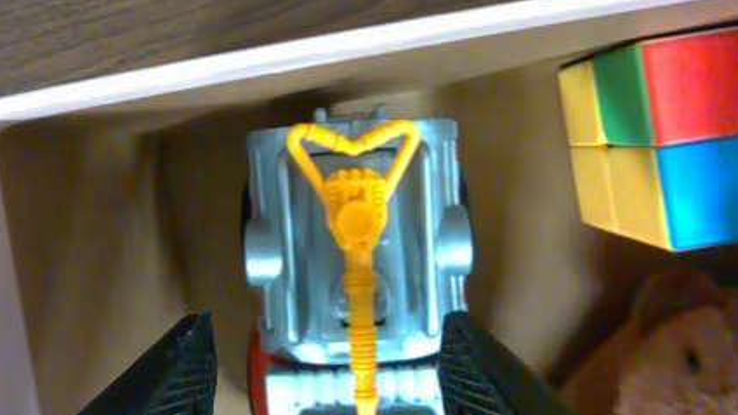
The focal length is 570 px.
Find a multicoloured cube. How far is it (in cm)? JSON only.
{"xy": [721, 144], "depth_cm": 12.7}
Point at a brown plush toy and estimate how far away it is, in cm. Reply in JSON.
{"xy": [733, 374], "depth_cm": 10.1}
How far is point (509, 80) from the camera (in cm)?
17.9
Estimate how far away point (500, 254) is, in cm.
17.9
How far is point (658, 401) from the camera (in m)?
0.113
